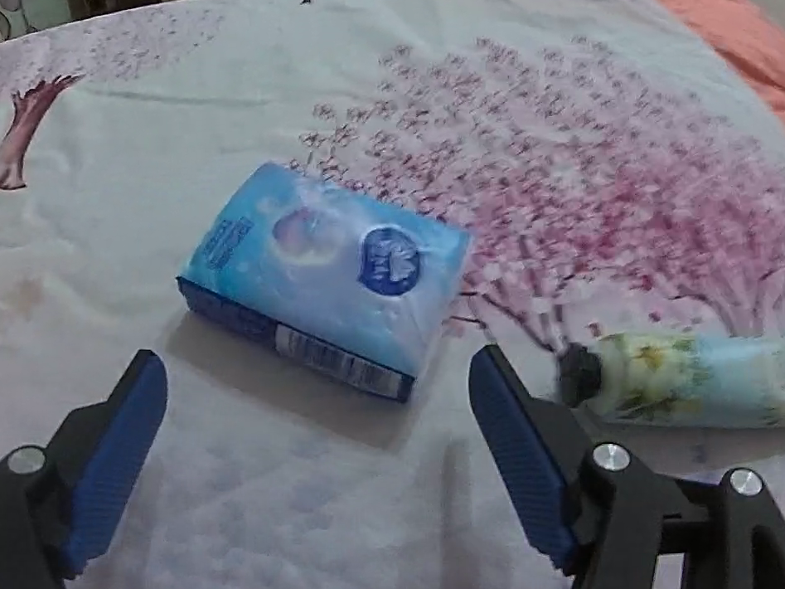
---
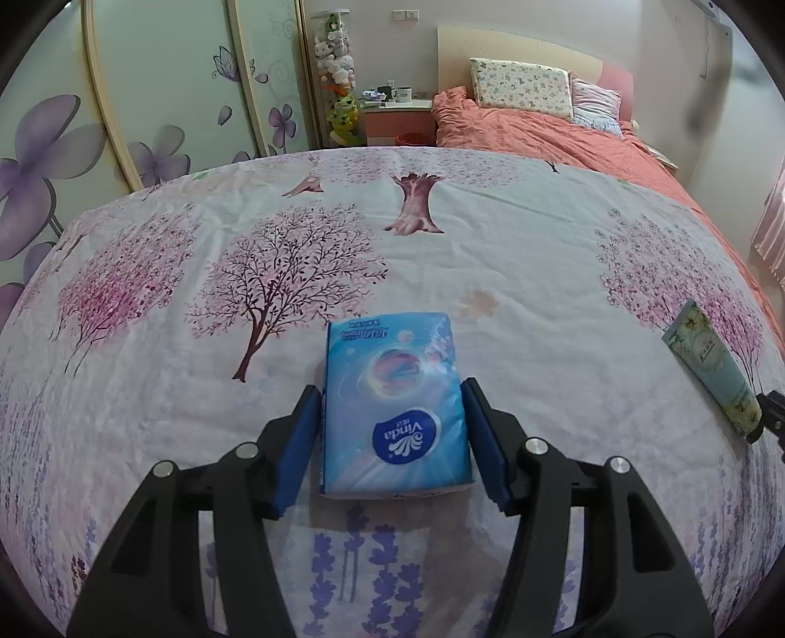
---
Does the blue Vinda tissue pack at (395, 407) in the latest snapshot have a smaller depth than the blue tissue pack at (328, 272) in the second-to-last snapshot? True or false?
true
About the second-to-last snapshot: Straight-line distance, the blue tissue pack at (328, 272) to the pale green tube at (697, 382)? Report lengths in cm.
roughly 10.8 cm
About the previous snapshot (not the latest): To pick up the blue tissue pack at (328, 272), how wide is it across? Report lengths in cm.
roughly 7.2 cm
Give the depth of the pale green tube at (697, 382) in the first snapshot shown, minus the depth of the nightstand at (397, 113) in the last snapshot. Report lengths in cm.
-135.7 cm
